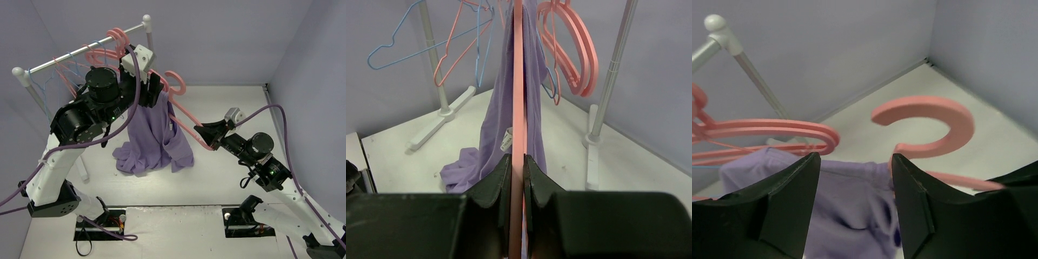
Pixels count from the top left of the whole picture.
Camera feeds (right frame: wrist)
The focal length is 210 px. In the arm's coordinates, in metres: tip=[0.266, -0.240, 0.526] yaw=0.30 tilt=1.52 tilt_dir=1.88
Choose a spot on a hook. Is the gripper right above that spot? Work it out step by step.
Hook: pixel (935, 116)
Where the gripper would land: (883, 253)
Gap right in the picture ≈ 0.059 m
Gap up in the picture ≈ 0.024 m
Picture right, in the arm's axes = (cos(yaw), sin(yaw)) = (cos(0.30), sin(0.30)) = (0.955, 0.296)
Picture up, in the arm's axes = (-sin(yaw), cos(yaw)) = (-0.296, 0.955)
Move = gap right × picture right + gap up × picture up = 0.059 × (0.955, 0.296) + 0.024 × (-0.296, 0.955) = (0.049, 0.040) m
Target = tip + move = (0.266, -0.240) + (0.049, 0.040) = (0.315, -0.200) m
Length of the move = √(0.049² + 0.040²) = 0.063 m
Lined up (within 0.02 m)? 0.063 ≥ 0.02, so no
